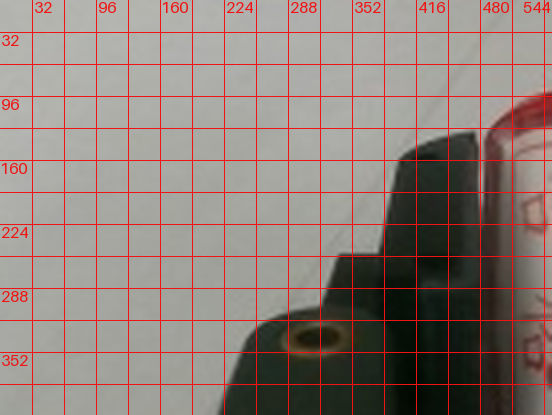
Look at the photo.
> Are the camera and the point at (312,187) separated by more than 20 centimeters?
yep
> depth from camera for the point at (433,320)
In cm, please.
roughly 8.2 centimeters
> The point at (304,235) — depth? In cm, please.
roughly 24.1 centimeters
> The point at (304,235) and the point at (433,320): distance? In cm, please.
roughly 15.9 centimeters
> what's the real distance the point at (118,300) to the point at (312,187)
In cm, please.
roughly 5.8 centimeters
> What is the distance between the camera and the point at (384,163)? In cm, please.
roughly 24.9 centimeters
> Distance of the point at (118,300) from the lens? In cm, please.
roughly 24.1 centimeters
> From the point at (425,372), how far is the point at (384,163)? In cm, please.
roughly 16.8 centimeters
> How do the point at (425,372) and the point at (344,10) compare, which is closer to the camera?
the point at (425,372)
